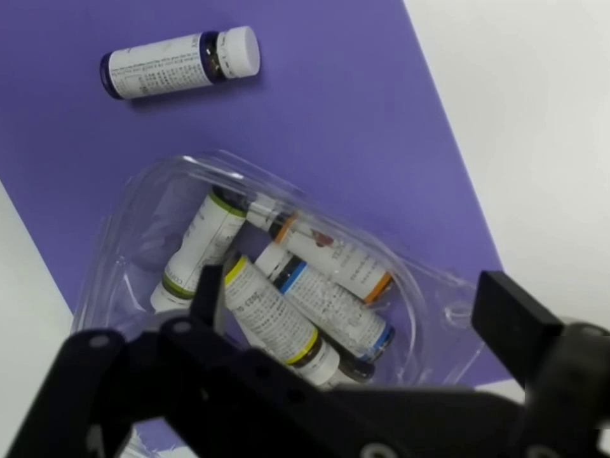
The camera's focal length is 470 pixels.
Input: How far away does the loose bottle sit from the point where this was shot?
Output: 22.2cm
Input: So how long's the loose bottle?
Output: 8.2cm
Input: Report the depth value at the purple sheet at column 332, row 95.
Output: 22.9cm
